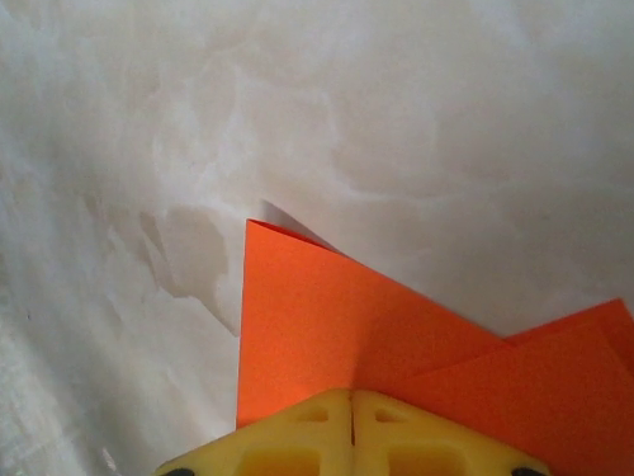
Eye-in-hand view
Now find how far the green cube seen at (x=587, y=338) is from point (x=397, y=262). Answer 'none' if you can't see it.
none
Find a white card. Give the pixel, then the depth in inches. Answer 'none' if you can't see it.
none
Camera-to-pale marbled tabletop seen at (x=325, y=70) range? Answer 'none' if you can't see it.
Somewhere near 3.2 inches.
